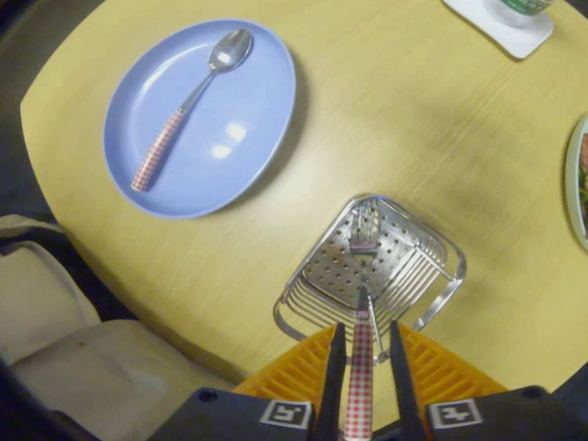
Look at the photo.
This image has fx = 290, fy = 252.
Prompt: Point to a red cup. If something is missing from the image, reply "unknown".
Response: unknown

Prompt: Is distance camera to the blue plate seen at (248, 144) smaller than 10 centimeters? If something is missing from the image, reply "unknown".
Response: no

